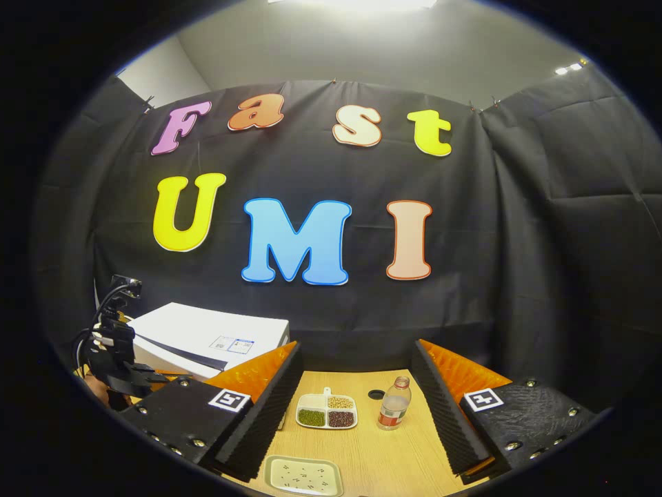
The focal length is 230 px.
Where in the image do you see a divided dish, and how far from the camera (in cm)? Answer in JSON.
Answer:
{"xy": [327, 411], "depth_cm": 42.8}

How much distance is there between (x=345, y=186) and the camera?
66.6 centimetres

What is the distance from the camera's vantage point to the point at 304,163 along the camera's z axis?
0.66m

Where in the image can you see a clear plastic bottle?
[394,403]

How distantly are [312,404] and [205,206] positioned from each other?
0.76 m

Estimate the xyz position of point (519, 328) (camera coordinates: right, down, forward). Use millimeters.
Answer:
(642, 316, 504)

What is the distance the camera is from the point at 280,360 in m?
0.12

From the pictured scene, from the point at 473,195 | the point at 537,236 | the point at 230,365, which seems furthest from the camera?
the point at 473,195

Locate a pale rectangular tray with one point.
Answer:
[303,475]

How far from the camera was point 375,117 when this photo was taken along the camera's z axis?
2.216 feet

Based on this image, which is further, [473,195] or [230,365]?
[473,195]

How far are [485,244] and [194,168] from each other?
3.666ft

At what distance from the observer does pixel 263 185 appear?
0.66 m

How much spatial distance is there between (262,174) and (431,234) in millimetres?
598

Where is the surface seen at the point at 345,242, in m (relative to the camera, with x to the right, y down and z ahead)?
(0.043, -0.020, 0.665)

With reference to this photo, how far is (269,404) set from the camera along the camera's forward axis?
75mm

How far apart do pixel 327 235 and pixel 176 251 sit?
54.6 centimetres

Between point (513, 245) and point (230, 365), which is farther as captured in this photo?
point (513, 245)

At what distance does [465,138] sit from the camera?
2.210 ft

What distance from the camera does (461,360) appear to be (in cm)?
9.7
